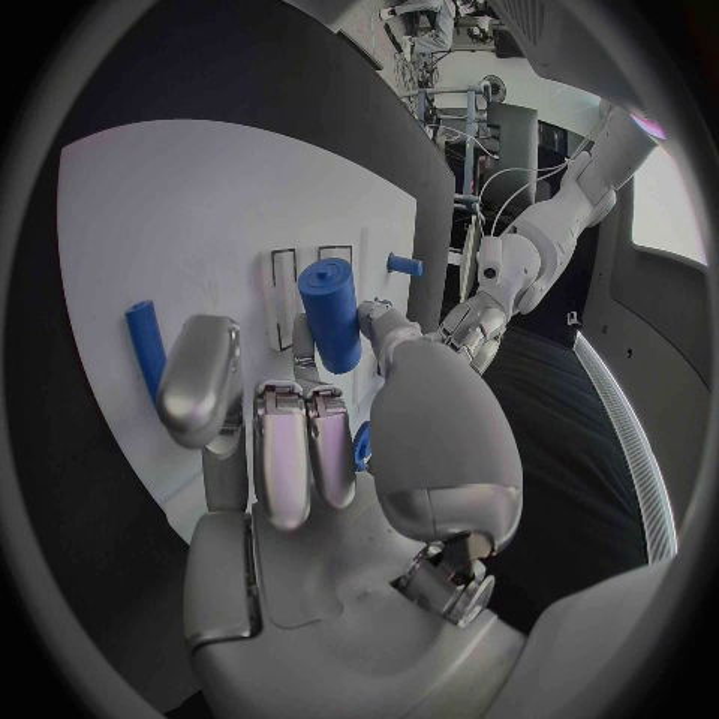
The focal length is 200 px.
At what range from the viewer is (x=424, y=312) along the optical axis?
1.507 feet

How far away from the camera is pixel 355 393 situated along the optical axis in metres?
0.261

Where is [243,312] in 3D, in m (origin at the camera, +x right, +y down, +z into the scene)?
(-0.071, -0.024, 0.116)

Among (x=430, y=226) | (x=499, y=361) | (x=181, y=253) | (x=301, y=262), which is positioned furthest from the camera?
(x=499, y=361)

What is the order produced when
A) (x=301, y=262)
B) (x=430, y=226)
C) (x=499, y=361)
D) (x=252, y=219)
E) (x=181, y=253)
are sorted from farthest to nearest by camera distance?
(x=499, y=361), (x=430, y=226), (x=301, y=262), (x=252, y=219), (x=181, y=253)

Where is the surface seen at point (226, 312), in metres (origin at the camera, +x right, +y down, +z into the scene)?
(-0.078, -0.023, 0.107)

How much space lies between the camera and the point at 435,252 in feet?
1.434

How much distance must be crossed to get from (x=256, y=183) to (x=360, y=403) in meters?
0.242

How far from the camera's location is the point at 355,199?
0.174 metres

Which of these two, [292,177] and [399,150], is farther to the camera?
[399,150]

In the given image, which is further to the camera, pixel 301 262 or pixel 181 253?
pixel 301 262

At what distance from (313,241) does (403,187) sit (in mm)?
190

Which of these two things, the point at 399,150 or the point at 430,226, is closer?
the point at 399,150

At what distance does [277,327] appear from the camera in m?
0.134

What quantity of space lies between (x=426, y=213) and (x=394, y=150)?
0.157 m

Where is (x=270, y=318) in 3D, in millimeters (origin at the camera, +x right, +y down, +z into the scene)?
(-60, -23, 134)

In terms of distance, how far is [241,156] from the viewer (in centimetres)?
8.6

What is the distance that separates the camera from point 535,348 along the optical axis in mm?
1786

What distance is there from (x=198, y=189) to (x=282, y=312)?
0.083m

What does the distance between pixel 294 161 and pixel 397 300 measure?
22.1cm

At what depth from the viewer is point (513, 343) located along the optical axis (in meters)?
1.834

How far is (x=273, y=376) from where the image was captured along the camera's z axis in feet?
0.488
